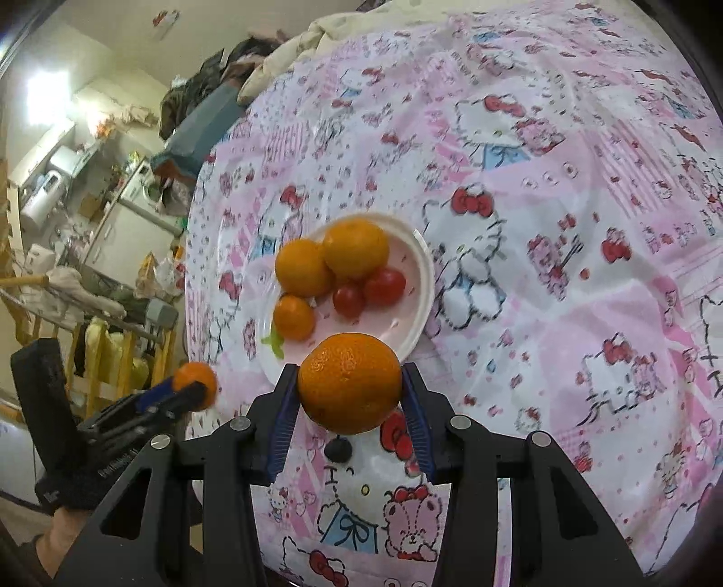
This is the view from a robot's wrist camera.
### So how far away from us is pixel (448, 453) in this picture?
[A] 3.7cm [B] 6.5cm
[B] 6.5cm

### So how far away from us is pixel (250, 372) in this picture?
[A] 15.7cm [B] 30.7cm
[B] 30.7cm

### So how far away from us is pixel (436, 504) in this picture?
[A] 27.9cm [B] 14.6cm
[B] 14.6cm

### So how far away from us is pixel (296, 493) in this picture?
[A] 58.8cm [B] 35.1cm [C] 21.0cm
[C] 21.0cm

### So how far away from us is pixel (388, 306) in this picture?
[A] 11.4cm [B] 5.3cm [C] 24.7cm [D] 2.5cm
[C] 24.7cm

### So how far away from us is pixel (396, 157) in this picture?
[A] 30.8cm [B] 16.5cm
[A] 30.8cm

